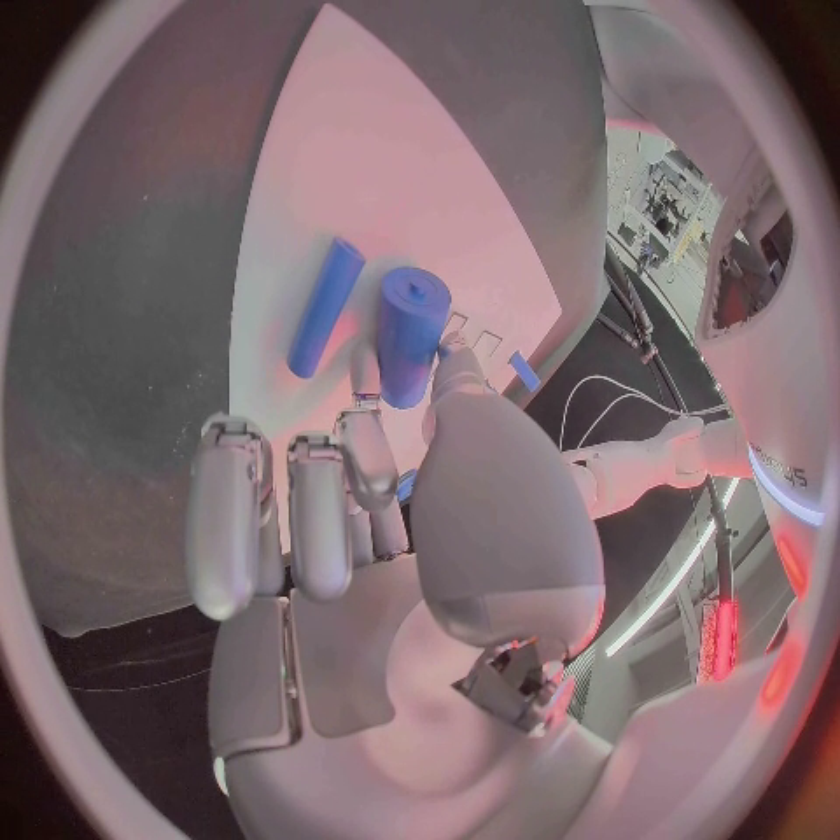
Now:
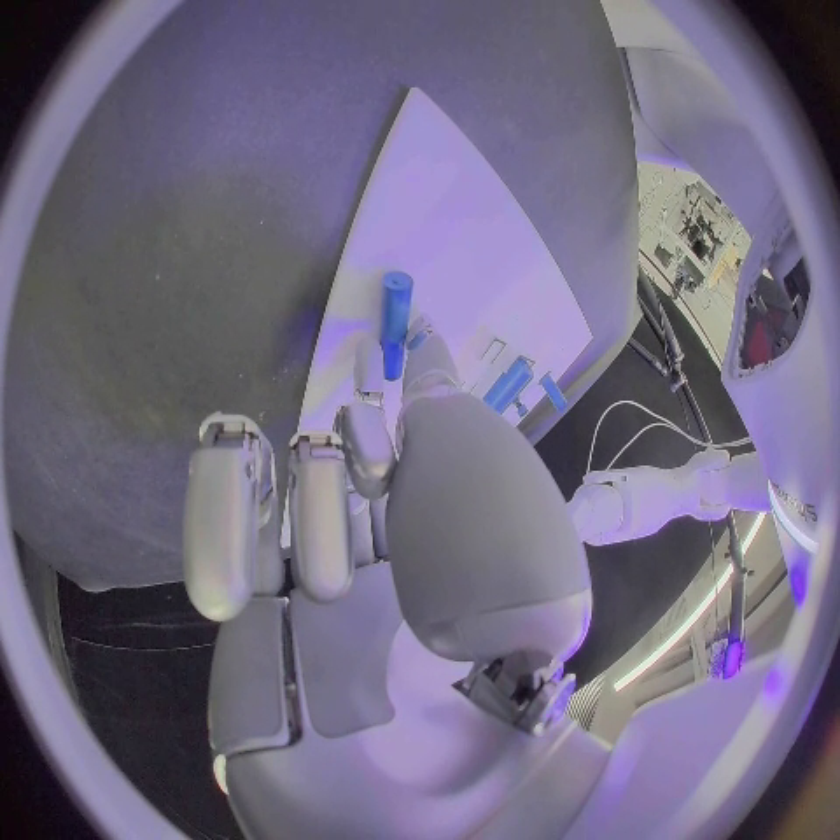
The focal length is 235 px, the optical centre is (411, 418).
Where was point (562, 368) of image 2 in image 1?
[532, 346]
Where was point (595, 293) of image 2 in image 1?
[564, 262]
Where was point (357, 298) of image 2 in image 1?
[275, 271]
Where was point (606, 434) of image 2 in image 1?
[576, 411]
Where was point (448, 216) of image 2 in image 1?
[385, 159]
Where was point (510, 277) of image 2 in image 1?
[468, 238]
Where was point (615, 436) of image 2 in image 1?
[585, 412]
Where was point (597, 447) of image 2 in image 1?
[568, 425]
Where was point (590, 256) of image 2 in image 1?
[558, 220]
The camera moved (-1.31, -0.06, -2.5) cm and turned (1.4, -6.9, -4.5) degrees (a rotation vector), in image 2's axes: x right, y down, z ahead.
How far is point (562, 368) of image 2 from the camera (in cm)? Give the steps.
Match in image 1: (532, 346)
Lens distortion: too large to triangulate
Depth ~ 31.8 cm
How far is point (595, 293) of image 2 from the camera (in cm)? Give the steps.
Match in image 1: (564, 262)
Lens distortion: too large to triangulate
Depth ~ 21.7 cm
